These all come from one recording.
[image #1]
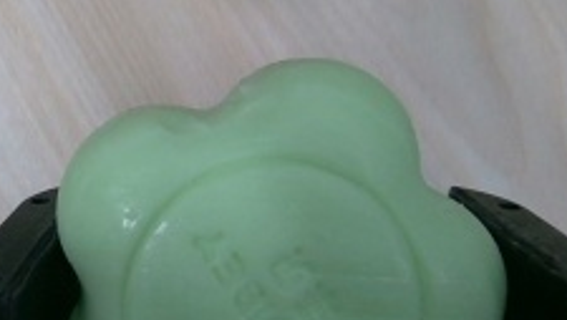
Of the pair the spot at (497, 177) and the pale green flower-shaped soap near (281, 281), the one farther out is the spot at (497, 177).
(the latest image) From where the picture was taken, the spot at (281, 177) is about 67 mm away.
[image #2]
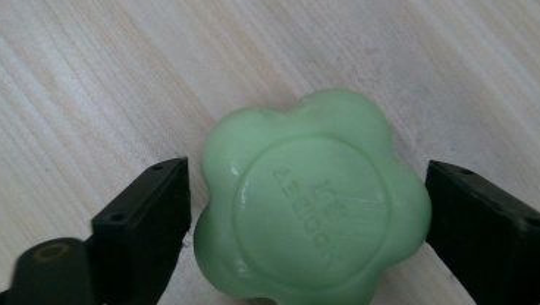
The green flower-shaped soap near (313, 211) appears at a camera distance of 79 mm.
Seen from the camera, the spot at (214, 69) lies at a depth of 114 mm.
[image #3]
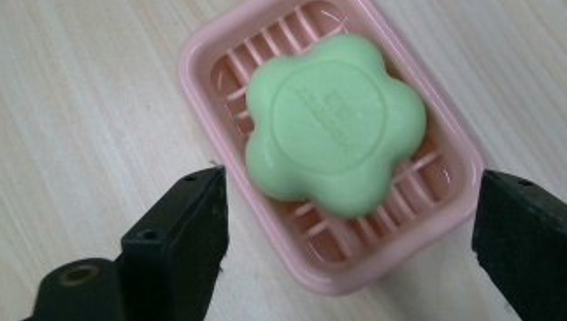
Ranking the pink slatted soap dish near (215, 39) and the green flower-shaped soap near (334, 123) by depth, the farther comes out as the pink slatted soap dish.
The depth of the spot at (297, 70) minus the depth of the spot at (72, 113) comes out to -74 mm.
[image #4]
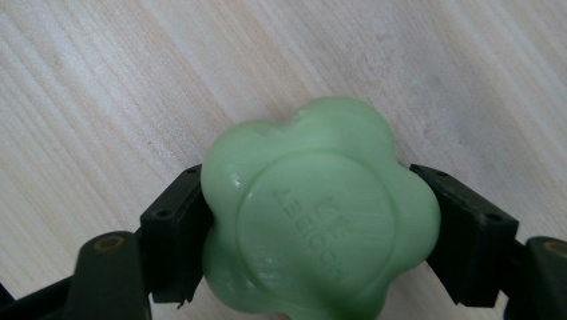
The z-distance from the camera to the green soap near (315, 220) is 66 mm.
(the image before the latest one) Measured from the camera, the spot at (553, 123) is 159 mm away.
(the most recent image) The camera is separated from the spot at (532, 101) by 102 mm.
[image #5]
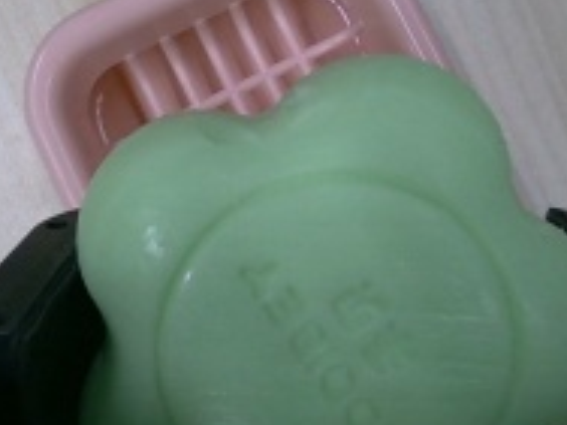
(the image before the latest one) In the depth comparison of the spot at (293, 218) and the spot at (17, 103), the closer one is the spot at (293, 218).
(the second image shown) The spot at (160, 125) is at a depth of 114 mm.
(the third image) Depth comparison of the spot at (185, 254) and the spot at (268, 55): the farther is the spot at (268, 55).
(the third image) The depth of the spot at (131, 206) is 191 mm.
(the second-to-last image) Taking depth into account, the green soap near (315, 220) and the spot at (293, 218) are 5 mm apart.
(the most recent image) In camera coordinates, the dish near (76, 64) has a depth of 135 mm.
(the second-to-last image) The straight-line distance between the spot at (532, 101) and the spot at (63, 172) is 171 mm.
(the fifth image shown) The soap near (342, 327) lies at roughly 68 mm from the camera.
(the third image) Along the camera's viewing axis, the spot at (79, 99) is 205 mm out.
